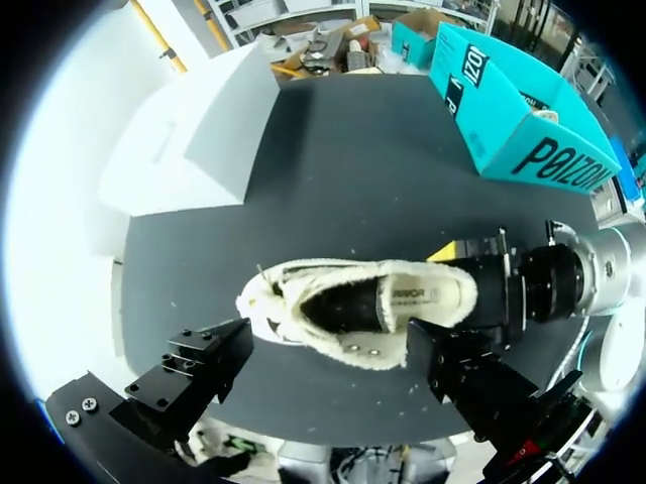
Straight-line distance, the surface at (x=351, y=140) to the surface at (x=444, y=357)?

31.9 centimetres

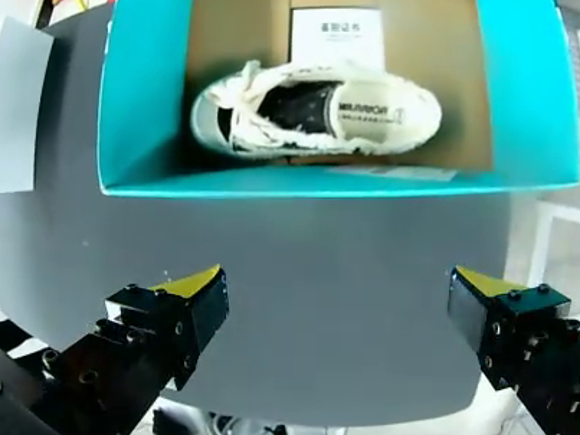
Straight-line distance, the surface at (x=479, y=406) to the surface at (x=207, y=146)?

63.6 centimetres

